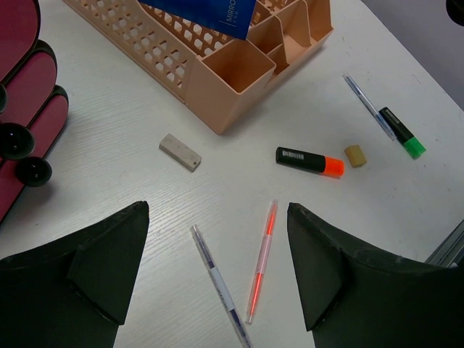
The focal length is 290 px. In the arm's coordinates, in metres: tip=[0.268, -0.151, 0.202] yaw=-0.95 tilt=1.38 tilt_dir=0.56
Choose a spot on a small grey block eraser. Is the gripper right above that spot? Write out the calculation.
Small grey block eraser: pixel (176, 148)
Spot straight below the gripper: (170, 269)
Gap right in the picture ≈ -0.008 m, after correcting for the viewing angle (in raw pixels, the point is right of the landing spot)
Gap up in the picture ≈ 0.145 m
Picture right, in the arm's axes = (cos(yaw), sin(yaw)) = (cos(-0.95), sin(-0.95)) = (0.582, -0.813)
Picture up, in the arm's axes = (-sin(yaw), cos(yaw)) = (0.813, 0.582)
Move = gap right × picture right + gap up × picture up = -0.008 × (0.582, -0.813) + 0.145 × (0.813, 0.582) = (0.113, 0.091) m
Target = tip + move = (0.268, -0.151) + (0.113, 0.091) = (0.381, -0.060) m
Distance to move = √(0.113² + 0.091²) = 0.145 m
Lined up (within 0.02 m)? 0.145 ≥ 0.02, so no
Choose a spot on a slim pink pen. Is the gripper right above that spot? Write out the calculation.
Slim pink pen: pixel (272, 212)
Spot straight below the gripper: (170, 269)
Gap right in the picture ≈ 0.125 m
Gap up in the picture ≈ 0.079 m
Picture right, in the arm's axes = (cos(yaw), sin(yaw)) = (cos(-0.95), sin(-0.95)) = (0.582, -0.813)
Picture up, in the arm's axes = (-sin(yaw), cos(yaw)) = (0.813, 0.582)
Move = gap right × picture right + gap up × picture up = 0.125 × (0.582, -0.813) + 0.079 × (0.813, 0.582) = (0.137, -0.056) m
Target = tip + move = (0.268, -0.151) + (0.137, -0.056) = (0.405, -0.207) m
Distance to move = √(0.137² + (-0.056)²) = 0.148 m
Lined up (within 0.02 m)? 0.148 ≥ 0.02, so no
